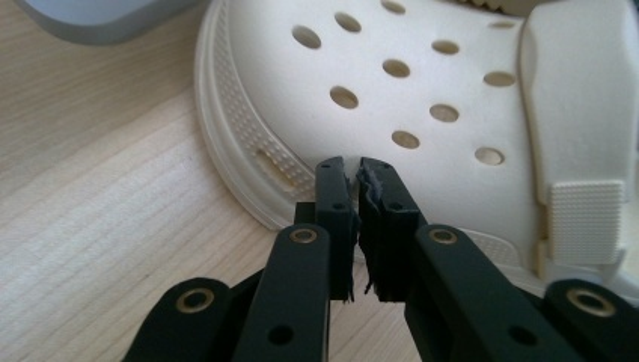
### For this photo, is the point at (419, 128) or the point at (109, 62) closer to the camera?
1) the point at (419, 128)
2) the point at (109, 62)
1

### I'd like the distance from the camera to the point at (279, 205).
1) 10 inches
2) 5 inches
2

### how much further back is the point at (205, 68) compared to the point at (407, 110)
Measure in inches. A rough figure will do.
1 inch

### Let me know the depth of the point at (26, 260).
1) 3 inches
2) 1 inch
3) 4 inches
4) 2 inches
3

